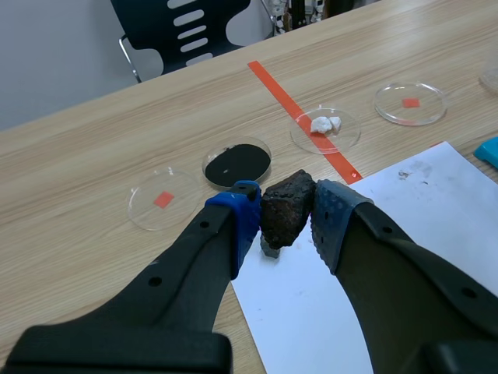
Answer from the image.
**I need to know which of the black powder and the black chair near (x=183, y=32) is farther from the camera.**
black chair

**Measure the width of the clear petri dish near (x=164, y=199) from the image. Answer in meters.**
0.089

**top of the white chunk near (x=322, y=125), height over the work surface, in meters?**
0.015

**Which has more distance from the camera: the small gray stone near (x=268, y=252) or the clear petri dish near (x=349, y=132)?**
clear petri dish

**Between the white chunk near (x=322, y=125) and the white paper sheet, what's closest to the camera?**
white paper sheet

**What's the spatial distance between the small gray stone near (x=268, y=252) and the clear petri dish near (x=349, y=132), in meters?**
0.205

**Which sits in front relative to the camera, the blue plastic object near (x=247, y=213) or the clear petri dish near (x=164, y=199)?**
blue plastic object

